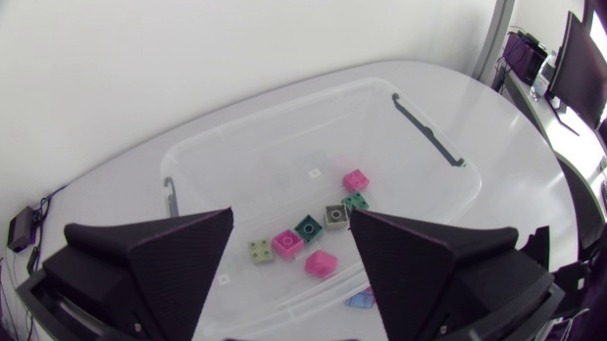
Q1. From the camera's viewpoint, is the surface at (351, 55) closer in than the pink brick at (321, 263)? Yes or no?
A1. No.

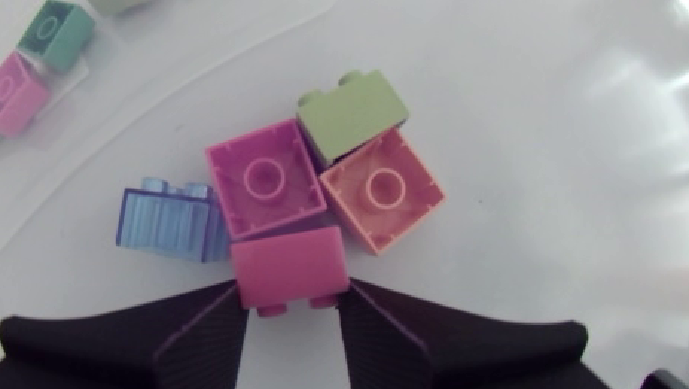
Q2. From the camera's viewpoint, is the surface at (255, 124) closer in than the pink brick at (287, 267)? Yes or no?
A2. No.

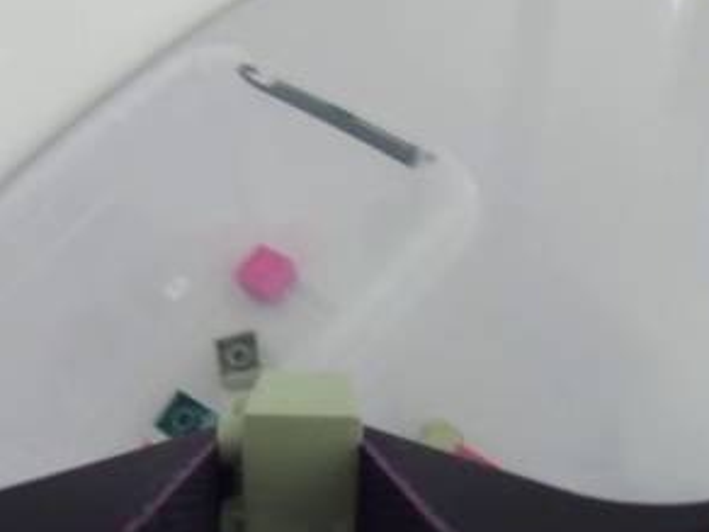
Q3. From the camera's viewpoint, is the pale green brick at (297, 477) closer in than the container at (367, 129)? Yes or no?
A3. Yes.

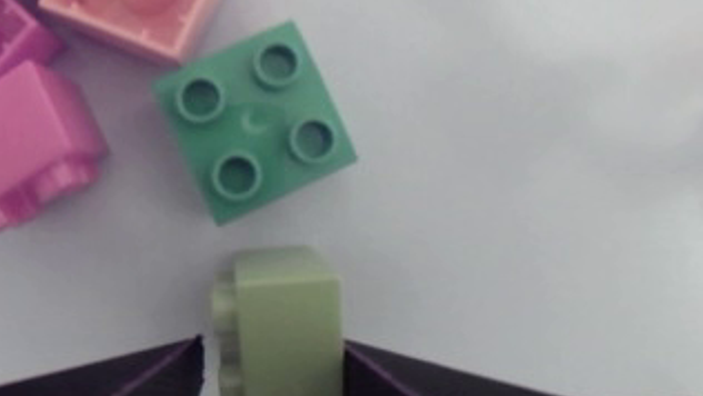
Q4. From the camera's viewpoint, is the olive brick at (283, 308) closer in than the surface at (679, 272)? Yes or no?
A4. Yes.

